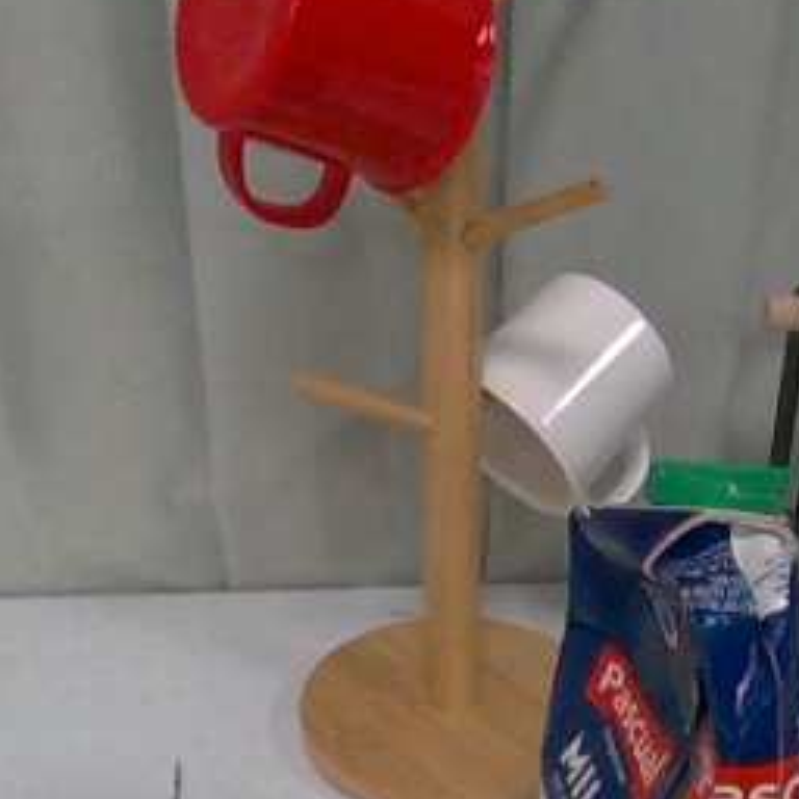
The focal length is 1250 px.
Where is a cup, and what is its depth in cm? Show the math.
Location: (335, 39)
Edge pixels: (178, 22), (477, 122)
Size in pixels = √((477 - 178)² + (122 - 22)²) = 315 px
Actual size ≈ 9.2 cm
Distance from the camera = focal length · actual size / size in pixels = 1250 · 9.2 / 315 = 36.5 cm
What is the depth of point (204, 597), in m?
0.61
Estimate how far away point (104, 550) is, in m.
0.59
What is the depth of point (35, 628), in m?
0.58
